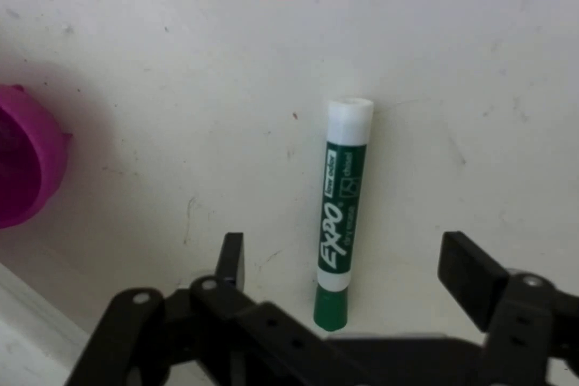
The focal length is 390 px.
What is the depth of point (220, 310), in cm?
10.4
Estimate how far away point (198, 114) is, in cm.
17.6
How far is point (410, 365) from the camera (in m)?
0.087
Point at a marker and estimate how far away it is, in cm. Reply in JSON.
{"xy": [350, 110], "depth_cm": 15.8}
